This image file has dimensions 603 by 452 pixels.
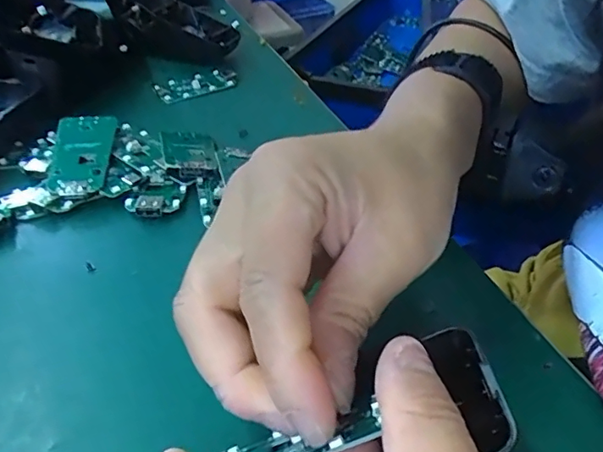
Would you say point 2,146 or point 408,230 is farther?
point 2,146

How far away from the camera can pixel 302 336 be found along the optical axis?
0.441 feet

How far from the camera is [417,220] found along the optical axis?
0.550ft

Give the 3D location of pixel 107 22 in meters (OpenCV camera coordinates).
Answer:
(-0.145, -0.152, 0.392)

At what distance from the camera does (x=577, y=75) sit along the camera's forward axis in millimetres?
291

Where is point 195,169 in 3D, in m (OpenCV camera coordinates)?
(-0.058, -0.031, 0.286)

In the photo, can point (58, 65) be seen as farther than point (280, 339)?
Yes

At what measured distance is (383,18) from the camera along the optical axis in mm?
956

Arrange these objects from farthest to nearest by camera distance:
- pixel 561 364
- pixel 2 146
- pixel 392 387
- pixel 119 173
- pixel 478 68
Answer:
pixel 2 146 > pixel 119 173 > pixel 478 68 > pixel 561 364 > pixel 392 387

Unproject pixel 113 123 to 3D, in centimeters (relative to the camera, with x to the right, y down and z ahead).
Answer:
(-11.3, -6.2, 31.6)

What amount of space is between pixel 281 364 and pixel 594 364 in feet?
0.44

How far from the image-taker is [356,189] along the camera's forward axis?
0.516 feet

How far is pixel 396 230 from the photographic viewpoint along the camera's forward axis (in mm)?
163

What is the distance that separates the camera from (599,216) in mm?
227

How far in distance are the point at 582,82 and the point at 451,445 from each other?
255mm

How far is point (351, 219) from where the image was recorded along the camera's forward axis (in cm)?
16.0

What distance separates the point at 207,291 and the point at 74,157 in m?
0.18

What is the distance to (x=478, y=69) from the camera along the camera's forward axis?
266mm

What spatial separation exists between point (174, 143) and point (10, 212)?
0.10 m

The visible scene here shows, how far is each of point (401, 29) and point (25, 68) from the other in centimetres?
76.1

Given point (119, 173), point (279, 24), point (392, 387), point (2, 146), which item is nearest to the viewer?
point (392, 387)

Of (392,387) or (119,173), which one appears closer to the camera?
(392,387)

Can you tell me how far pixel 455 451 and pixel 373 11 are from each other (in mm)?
925
